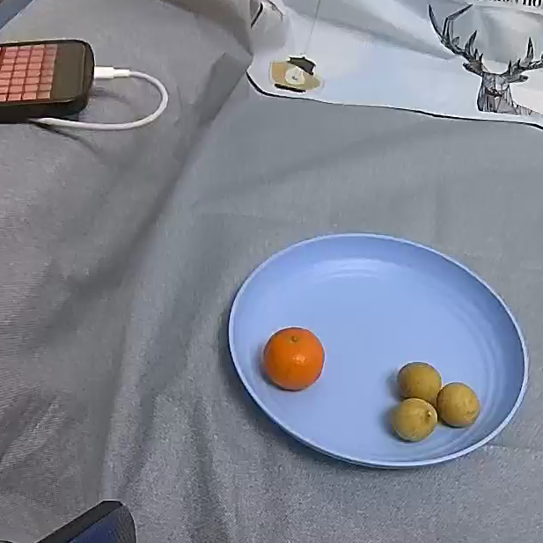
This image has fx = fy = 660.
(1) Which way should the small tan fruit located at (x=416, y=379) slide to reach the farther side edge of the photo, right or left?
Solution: left
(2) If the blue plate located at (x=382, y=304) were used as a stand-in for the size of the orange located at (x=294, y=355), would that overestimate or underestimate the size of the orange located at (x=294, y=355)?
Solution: overestimate
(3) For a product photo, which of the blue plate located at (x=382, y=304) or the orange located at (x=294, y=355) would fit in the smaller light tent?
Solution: the orange
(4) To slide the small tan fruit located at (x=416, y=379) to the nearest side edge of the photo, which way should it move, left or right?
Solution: right
